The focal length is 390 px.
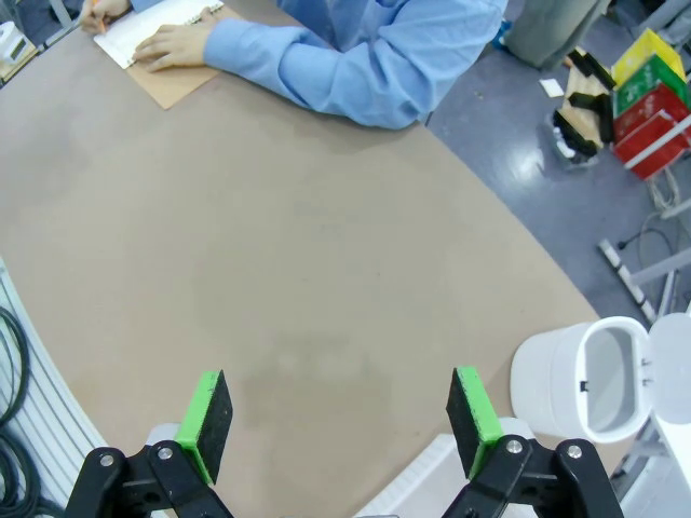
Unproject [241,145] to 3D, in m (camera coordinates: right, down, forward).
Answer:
(-0.138, -0.164, 0.493)

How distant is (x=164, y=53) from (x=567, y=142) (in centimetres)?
173.5

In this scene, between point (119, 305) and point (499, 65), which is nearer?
point (119, 305)

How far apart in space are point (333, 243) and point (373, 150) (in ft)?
0.473

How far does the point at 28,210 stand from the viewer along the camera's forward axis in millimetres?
434

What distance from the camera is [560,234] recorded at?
1.562m

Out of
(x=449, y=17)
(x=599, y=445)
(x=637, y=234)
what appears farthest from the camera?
(x=637, y=234)

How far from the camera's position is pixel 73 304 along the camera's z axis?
41.4 cm

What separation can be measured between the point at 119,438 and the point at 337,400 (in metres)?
0.270

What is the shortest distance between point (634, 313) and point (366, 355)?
1749 mm

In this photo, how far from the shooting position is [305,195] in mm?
485

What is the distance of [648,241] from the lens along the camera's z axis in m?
1.645

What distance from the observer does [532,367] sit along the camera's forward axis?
0.407 metres

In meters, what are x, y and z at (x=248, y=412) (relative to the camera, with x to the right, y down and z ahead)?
(-0.108, 0.162, 0.413)

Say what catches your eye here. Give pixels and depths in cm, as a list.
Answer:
- notebook (152,26): 53.2 cm

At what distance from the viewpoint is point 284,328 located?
44.2 cm

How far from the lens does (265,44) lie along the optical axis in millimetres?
463

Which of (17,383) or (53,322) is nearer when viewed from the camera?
(53,322)
